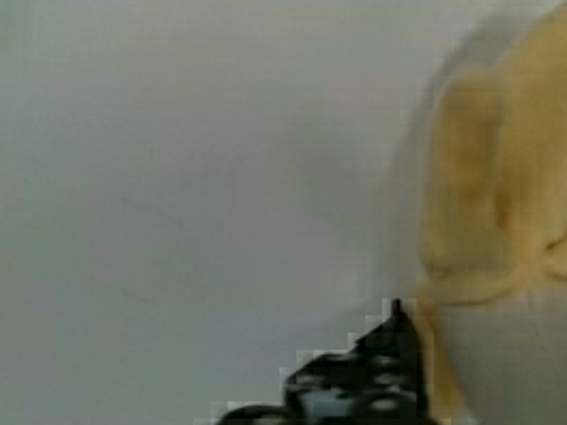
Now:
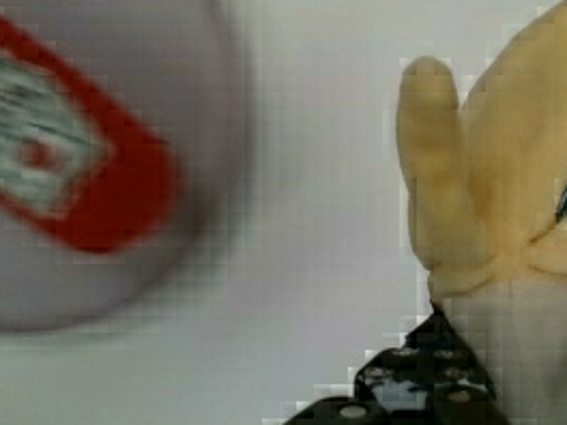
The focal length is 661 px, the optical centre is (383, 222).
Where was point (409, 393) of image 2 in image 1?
on the gripper
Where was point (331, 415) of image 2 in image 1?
on the gripper
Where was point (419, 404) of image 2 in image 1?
on the gripper
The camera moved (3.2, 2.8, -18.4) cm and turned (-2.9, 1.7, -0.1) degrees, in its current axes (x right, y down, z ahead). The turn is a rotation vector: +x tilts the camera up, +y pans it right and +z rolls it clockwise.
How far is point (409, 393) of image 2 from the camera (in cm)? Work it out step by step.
In image 1: it moves with the camera, so can't triangulate
Depth: about 11.9 cm
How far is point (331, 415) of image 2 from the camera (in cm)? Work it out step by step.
In image 1: it moves with the camera, so can't triangulate
Depth: about 10.5 cm
